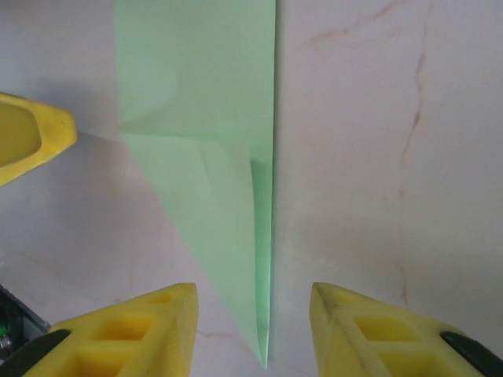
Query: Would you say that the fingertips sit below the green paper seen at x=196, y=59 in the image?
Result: Yes
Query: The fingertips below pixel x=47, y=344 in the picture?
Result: No
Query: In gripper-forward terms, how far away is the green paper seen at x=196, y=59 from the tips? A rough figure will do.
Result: About 75 millimeters
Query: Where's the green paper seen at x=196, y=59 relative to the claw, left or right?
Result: Left
